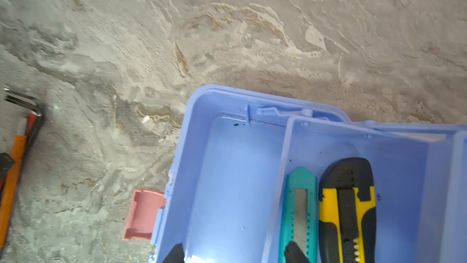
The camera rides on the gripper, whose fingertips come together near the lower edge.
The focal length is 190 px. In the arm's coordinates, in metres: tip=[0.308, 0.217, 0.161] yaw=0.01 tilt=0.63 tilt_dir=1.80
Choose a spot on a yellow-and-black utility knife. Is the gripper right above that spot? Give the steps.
Yellow-and-black utility knife: pixel (346, 186)
Where the gripper would land: (248, 207)
Offset right in the picture: about 0.079 m
Offset up in the picture: about 0.028 m
Picture right, in the arm's axes = (cos(yaw), sin(yaw)) = (cos(0.01), sin(0.01)) = (1.000, 0.010)
Picture up, in the arm's axes = (-sin(yaw), cos(yaw)) = (-0.010, 1.000)
Move = offset right * picture right + offset up * picture up = 0.079 * (1.000, 0.010) + 0.028 * (-0.010, 1.000) = (0.079, 0.029) m
New position = tip + move = (0.308, 0.217) + (0.079, 0.029) = (0.387, 0.246) m
Length of the move = sqrt(0.079^2 + 0.029^2) = 0.084 m
Lined up (within 0.02 m)? 0.084 >= 0.02, so no
